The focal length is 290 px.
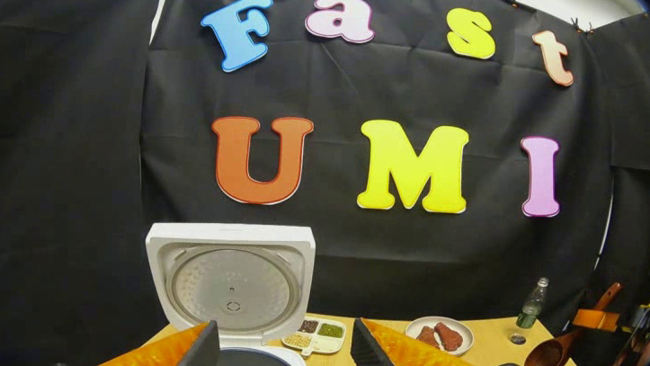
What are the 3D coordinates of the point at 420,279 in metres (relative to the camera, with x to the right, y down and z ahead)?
(0.299, 0.328, 0.801)

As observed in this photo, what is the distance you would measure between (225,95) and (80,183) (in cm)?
54.4

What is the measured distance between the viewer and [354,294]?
80.6 cm

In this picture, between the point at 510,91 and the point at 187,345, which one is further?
the point at 510,91

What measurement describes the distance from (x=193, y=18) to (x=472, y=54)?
98.0cm

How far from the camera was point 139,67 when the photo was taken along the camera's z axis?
0.76 metres

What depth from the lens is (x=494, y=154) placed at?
2.584ft

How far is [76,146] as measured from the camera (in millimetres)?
574

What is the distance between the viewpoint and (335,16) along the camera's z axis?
79.7 centimetres

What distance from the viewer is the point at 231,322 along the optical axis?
0.39 metres

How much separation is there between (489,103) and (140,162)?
116.1cm

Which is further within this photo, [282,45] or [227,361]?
[282,45]

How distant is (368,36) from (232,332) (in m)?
0.95

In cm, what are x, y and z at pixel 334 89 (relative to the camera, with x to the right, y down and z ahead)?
(3.4, -32.1, 82.7)

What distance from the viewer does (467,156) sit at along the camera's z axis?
795 mm

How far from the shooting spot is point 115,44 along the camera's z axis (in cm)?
63.8

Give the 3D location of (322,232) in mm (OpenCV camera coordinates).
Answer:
(-7, 163, 825)

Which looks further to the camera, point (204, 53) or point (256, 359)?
point (204, 53)

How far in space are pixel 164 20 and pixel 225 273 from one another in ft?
3.50

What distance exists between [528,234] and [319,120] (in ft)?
2.56

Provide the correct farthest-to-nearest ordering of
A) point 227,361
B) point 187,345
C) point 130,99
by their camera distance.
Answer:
point 130,99
point 227,361
point 187,345

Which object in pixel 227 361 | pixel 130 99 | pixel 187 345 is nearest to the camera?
pixel 187 345

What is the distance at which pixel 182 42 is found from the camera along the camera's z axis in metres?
0.82
